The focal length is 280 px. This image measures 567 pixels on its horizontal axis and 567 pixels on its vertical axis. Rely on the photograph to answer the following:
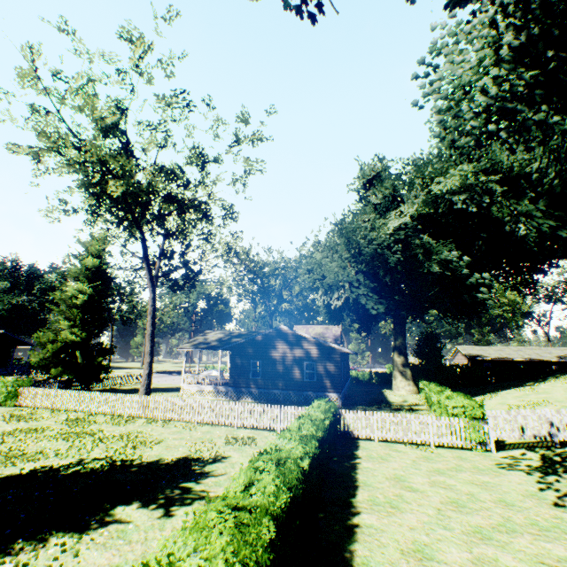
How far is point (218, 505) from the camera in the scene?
420 centimetres

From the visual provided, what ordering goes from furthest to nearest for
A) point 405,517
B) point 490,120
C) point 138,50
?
point 138,50 → point 490,120 → point 405,517

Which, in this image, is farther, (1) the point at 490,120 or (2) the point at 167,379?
(2) the point at 167,379

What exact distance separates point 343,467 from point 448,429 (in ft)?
20.1

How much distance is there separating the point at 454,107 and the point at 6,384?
101 feet

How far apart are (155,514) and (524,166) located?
110 ft

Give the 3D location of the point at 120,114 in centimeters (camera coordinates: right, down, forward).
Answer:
(-944, -975, 1638)

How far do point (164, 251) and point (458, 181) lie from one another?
25.0 m

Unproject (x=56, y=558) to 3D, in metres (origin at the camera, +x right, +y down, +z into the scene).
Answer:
(-4.51, 5.46, 5.62)

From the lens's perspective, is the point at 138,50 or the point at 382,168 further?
the point at 382,168

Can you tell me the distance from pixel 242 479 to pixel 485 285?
2741cm

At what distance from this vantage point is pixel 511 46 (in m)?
8.66

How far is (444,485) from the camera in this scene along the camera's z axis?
30.9ft

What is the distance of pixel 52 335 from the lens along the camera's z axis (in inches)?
1033

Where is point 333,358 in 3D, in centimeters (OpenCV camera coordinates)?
(432, 646, 2447)

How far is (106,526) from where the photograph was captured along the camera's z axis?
6.74m

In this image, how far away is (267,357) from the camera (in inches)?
1022

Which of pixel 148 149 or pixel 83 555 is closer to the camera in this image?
pixel 83 555

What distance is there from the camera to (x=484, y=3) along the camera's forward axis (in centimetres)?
1047

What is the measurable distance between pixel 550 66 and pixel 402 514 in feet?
43.2

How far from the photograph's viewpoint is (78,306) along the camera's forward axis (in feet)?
91.5

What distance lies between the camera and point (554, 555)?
6113mm

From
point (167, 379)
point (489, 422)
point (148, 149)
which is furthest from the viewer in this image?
point (167, 379)
